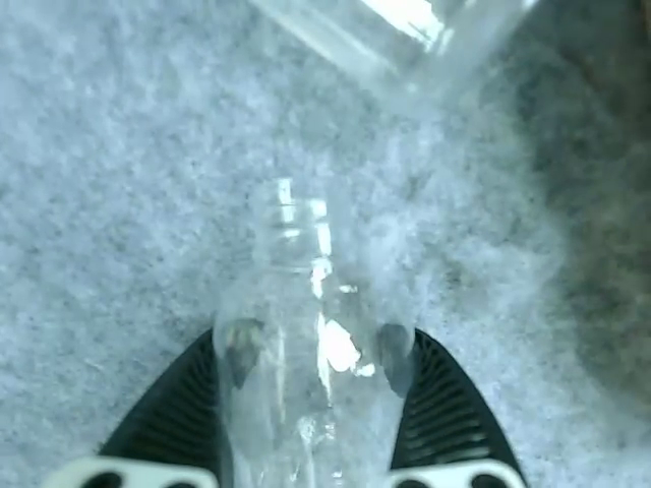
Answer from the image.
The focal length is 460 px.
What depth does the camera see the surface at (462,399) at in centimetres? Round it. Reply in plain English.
From the lens, the surface at (462,399) is about 9 cm away.
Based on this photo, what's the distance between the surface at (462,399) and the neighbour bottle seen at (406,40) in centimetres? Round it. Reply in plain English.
distance from the surface at (462,399) to the neighbour bottle seen at (406,40) is roughly 7 cm
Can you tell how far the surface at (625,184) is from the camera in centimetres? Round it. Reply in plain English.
The surface at (625,184) sits 10 cm from the camera.
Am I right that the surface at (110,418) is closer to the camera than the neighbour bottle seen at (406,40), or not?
nope
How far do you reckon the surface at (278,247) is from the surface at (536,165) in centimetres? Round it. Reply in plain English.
The distance from the surface at (278,247) to the surface at (536,165) is 6 cm.
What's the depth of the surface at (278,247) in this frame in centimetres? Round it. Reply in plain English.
The estimated depth of the surface at (278,247) from the camera is 10 cm.
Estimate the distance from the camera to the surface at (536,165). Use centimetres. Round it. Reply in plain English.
The camera sees the surface at (536,165) at a depth of 10 cm.
